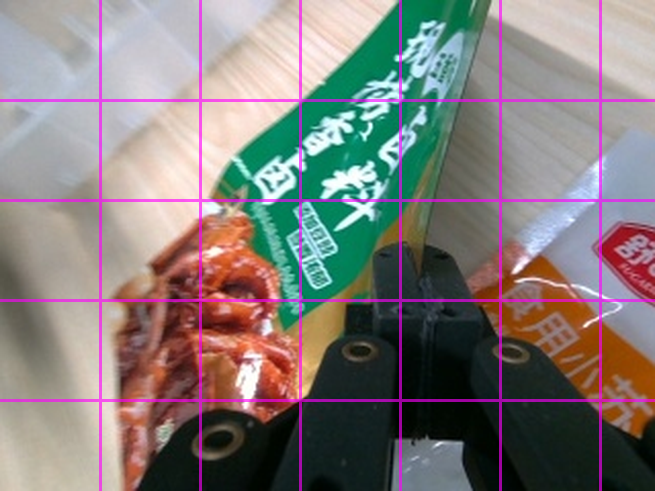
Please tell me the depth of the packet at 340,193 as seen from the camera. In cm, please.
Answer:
16.5cm
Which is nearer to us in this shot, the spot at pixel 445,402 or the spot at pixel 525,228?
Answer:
the spot at pixel 445,402
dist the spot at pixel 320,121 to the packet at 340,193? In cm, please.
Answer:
4.0cm
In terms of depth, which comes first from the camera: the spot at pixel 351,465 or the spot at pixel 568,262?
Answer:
the spot at pixel 351,465
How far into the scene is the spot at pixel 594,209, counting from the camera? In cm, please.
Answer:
15.8cm
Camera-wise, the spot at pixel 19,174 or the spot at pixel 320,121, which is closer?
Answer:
the spot at pixel 320,121
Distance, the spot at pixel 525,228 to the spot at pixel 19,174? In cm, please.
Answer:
27.1cm
